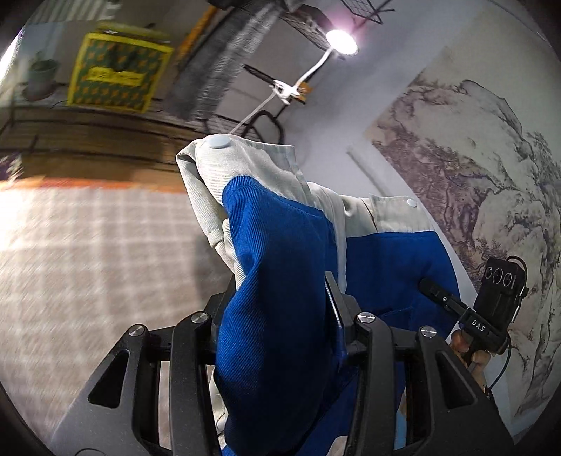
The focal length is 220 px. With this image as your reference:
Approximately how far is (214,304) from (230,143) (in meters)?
0.09

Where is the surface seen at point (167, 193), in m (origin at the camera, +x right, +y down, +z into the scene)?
(-0.219, -0.056, 0.376)

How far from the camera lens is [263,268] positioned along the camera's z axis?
8.2 centimetres

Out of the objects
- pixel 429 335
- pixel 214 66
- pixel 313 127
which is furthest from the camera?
pixel 313 127

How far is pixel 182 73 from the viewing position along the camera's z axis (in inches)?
19.35

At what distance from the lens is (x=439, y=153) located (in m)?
0.77

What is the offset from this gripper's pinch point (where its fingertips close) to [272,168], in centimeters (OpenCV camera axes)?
(-0.5, -7.0, 1.0)

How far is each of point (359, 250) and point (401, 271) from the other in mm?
62

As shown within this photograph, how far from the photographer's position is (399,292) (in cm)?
20.9

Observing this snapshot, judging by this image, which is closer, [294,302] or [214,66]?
[294,302]

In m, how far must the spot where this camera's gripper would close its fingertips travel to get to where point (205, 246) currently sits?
0.26

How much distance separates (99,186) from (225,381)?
38.7cm

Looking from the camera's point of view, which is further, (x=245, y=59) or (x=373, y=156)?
(x=373, y=156)

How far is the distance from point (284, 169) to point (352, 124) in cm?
116.6

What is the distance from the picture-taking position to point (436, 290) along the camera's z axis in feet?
0.63

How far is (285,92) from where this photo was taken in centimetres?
75.2

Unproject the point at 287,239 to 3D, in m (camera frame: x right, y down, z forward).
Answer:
(0.003, 0.007, 0.097)

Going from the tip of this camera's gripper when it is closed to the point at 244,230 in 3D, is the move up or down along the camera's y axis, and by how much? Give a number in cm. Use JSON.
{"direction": "up", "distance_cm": 3.1}

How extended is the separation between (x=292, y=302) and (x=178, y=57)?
2.623 ft

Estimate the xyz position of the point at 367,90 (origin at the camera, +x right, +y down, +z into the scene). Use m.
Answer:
(0.502, -0.769, 1.026)

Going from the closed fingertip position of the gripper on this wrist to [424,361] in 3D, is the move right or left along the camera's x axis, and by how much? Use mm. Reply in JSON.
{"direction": "right", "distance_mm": 48}

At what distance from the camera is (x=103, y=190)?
0.28m

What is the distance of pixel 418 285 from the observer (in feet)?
0.68

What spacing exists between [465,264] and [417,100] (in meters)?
0.83

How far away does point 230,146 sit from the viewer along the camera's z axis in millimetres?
121

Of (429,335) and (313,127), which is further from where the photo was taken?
(313,127)

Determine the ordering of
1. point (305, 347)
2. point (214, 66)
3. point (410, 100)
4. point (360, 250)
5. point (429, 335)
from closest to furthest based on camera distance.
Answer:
point (429, 335)
point (305, 347)
point (360, 250)
point (214, 66)
point (410, 100)
